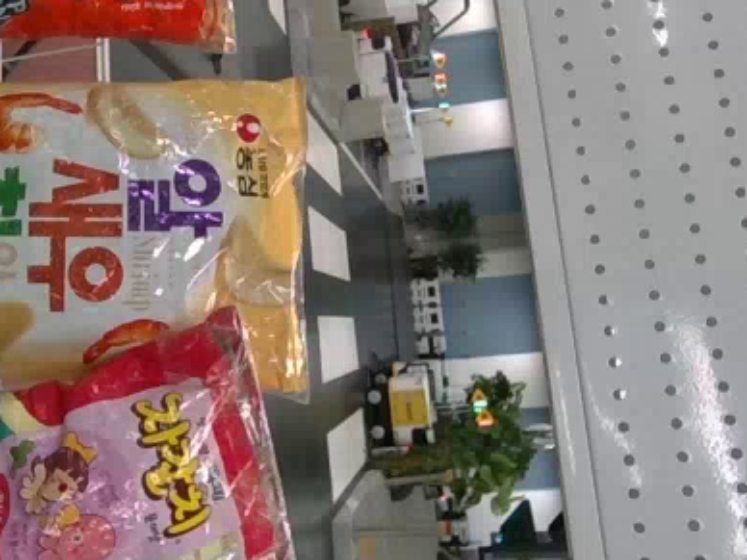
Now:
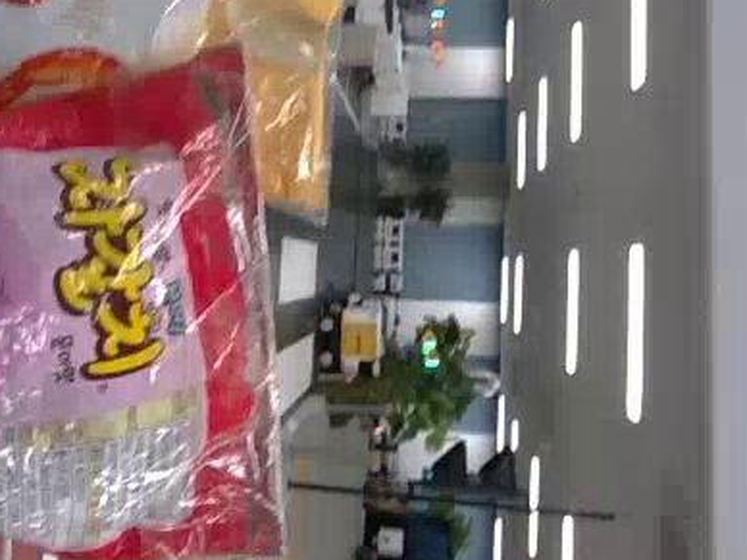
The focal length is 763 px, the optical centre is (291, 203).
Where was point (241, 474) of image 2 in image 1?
out of view
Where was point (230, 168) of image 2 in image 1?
[238, 386]
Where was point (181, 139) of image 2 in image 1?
[206, 373]
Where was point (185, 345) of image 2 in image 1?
[225, 504]
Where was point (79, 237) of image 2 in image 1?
[153, 451]
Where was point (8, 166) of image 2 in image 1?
[105, 411]
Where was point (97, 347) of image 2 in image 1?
[171, 516]
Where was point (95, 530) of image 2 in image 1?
out of view
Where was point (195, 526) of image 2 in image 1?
out of view
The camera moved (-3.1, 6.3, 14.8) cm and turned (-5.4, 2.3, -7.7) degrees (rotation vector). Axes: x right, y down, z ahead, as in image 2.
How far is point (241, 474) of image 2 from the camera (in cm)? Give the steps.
Same point in image 1: out of view, so can't triangulate
Depth ≈ 25.8 cm
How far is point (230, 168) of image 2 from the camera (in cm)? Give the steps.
Same point in image 1: (238, 386)
Lens distortion: small
Without the rotation = (238, 386) rotated by (5.4, -2.3, 7.7) degrees = (189, 302)
Parallax in y = 302 − 168 = 134 px
Pixels from centre = 302 − 203 = 99 px
Depth = (focal length × move down − pixels from centre × move ahead) / parallax = (763 × 6.3 − 99 × 14.8) / 134 = (4806.9 − 1465.2) / 134 = 3341.7 / 134 = 24.9 cm
